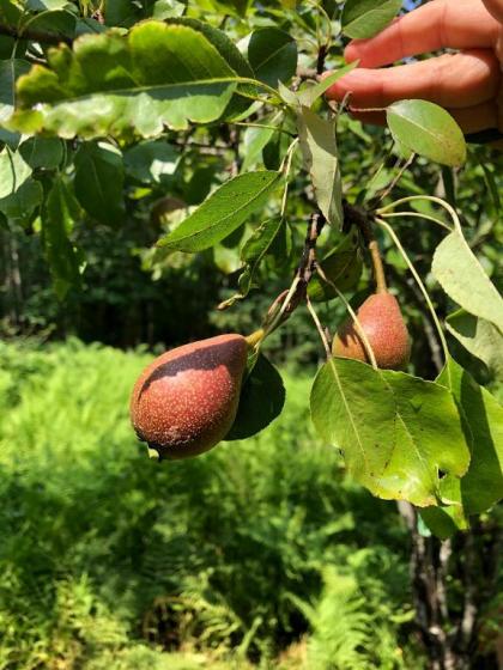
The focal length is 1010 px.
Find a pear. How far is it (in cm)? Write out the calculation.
Position in the image: (189, 396)
Opposite edges: (149, 445), (241, 335)
Apparent size = sqrt((241 - 149)^2 + (445 - 335)^2) = 143 px
Physical size ≈ 4.4 cm
Depth = focal length * physical size / apparent size = 1010 * 4.4 / 143 = 31.1 cm
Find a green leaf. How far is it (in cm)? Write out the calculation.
Position in the image: (127, 85)
Opposite edges: (19, 99), (232, 71)
Apparent size = sqrt((232 - 19)^2 + (99 - 71)^2) = 215 px
Physical size ≈ 6.0 cm
Depth = focal length * physical size / apparent size = 1010 * 6.0 / 215 = 28.2 cm
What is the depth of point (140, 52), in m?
0.282
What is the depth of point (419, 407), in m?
0.307
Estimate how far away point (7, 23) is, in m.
0.357
